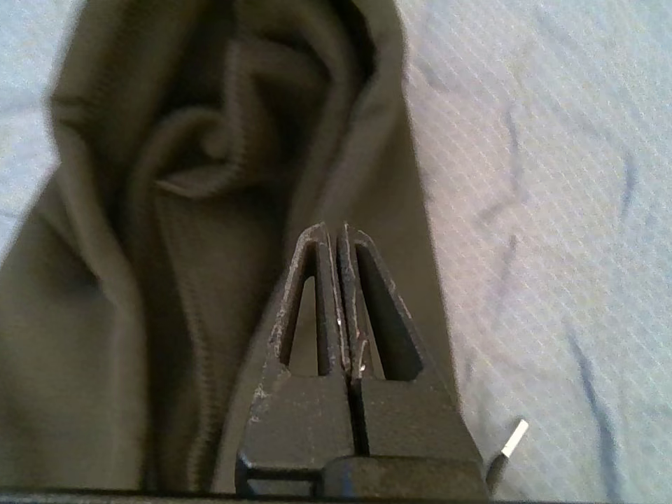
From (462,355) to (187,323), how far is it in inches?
5.17

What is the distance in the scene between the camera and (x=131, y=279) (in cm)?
17.4

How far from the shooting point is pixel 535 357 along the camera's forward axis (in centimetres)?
22.7

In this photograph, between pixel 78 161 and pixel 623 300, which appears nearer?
pixel 78 161

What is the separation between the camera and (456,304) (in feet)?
0.756

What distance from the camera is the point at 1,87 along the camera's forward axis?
0.737 ft

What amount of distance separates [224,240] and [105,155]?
6.4cm

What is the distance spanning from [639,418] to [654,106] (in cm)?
16.6

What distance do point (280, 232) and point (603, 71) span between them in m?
0.203

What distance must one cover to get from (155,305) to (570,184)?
0.220 meters

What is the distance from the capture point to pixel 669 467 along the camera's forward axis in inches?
8.70

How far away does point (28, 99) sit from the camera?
0.224 metres

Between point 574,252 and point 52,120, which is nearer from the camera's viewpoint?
point 52,120

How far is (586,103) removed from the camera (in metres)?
0.259

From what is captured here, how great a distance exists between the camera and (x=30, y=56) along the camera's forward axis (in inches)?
9.05

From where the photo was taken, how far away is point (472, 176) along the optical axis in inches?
9.67

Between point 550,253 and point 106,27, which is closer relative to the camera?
point 106,27

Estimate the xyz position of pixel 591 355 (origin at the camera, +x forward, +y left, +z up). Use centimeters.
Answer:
(23.0, -12.4, -5.0)

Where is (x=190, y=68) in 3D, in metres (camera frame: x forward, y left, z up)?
(0.207, 0.069, 0.087)

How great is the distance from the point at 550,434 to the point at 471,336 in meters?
0.057

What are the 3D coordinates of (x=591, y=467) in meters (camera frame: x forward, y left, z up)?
(0.218, -0.117, -0.100)
